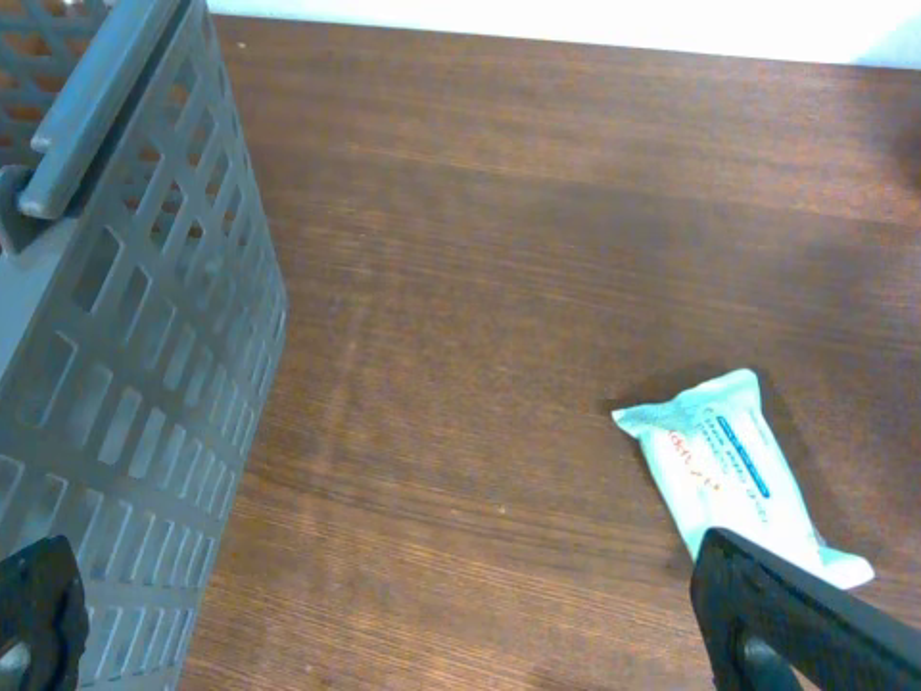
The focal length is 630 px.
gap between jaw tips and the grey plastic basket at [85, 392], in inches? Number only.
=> 5.5
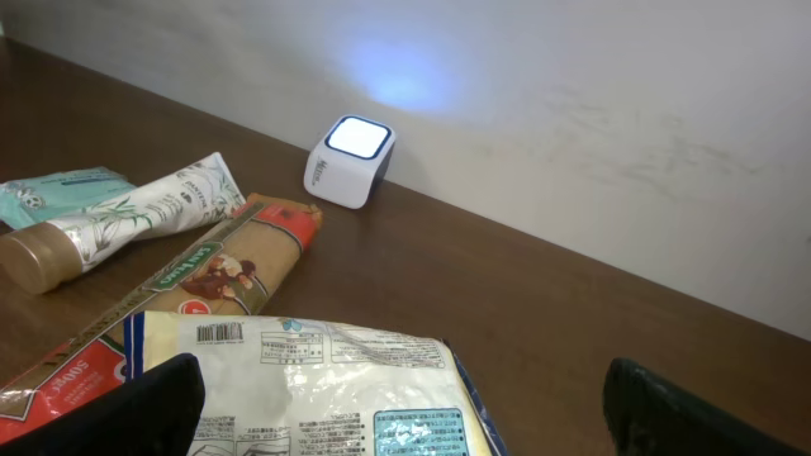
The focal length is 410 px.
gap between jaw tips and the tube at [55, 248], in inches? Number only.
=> 12.6
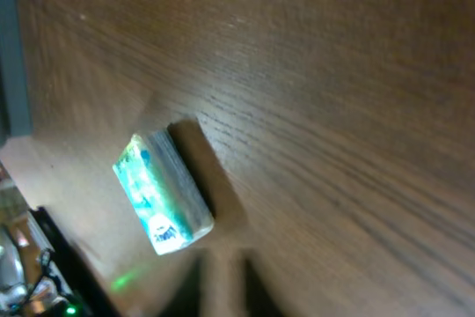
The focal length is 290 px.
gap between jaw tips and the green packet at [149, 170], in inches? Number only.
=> 3.9
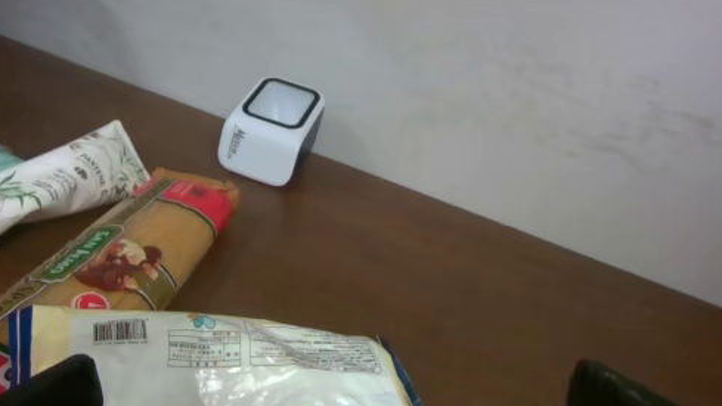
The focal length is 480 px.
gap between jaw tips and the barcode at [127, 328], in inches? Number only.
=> 7.6
